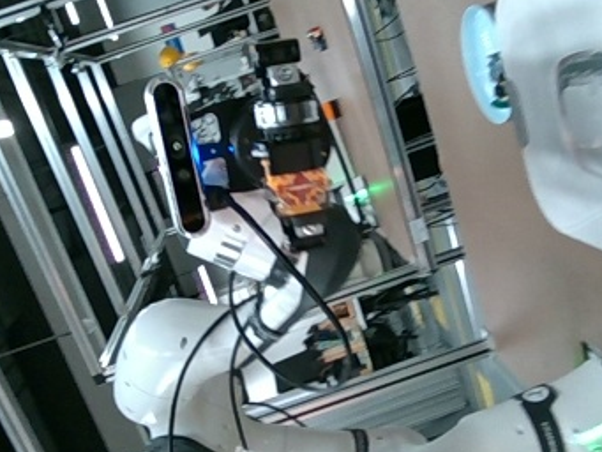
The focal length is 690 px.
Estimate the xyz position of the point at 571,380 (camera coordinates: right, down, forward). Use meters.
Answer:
(0.406, 0.232, 0.996)

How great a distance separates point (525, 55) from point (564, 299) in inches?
25.03

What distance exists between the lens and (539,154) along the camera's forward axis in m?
0.634

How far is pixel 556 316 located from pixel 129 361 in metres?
0.783

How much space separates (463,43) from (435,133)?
0.422 meters

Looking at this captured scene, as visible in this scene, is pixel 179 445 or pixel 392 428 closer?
pixel 179 445

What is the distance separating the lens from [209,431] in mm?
746

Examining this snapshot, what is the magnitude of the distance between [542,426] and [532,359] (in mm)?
486

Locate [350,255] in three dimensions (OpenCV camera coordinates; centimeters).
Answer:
(3.9, 2.4, 54.3)

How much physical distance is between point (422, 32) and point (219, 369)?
38.04 inches

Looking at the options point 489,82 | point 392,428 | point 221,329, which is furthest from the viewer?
point 489,82

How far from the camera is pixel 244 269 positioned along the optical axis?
538 mm

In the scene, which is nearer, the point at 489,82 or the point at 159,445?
the point at 159,445

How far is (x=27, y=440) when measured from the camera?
1591 millimetres

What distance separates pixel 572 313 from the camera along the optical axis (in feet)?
3.628

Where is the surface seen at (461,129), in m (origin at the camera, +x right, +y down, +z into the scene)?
(0.324, -0.192, 1.383)

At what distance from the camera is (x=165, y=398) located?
72.5cm

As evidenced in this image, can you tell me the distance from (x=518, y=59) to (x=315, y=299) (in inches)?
11.29

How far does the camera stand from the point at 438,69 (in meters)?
1.407

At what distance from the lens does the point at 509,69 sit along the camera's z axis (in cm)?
65.2

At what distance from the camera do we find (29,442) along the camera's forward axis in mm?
1594

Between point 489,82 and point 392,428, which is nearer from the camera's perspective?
point 392,428

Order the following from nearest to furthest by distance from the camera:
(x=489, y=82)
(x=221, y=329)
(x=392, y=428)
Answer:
(x=221, y=329)
(x=392, y=428)
(x=489, y=82)
